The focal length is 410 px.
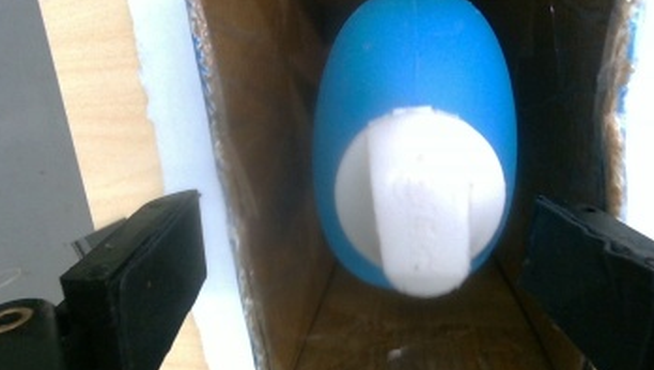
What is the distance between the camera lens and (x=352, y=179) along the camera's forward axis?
78 mm

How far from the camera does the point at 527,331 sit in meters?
0.145

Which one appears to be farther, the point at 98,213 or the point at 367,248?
the point at 98,213

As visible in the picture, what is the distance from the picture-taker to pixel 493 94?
0.319 ft

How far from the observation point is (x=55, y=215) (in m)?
1.089

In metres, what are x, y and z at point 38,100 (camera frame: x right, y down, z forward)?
(-0.737, -0.216, 1.024)

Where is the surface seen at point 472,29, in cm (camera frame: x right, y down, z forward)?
(3.6, -3.9, 10.1)

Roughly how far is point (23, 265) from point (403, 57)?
1395mm

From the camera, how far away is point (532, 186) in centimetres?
14.4

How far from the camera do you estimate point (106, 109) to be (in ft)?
1.025

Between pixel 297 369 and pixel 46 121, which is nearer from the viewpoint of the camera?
pixel 297 369

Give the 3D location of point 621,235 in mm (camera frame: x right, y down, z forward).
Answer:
(52, 9, 72)

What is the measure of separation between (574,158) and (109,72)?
31.1 centimetres

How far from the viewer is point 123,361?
2.53 inches

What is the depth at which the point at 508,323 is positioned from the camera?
0.494 feet

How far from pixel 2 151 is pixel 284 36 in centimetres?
124.2

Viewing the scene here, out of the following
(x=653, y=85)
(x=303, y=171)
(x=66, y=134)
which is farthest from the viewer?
(x=66, y=134)

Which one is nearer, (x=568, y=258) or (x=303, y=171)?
(x=568, y=258)

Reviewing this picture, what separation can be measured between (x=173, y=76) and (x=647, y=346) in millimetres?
295

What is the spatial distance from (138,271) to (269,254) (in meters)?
0.069

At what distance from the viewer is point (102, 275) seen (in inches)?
2.43

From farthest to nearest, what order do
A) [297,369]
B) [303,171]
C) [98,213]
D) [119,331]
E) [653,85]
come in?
1. [98,213]
2. [653,85]
3. [303,171]
4. [297,369]
5. [119,331]
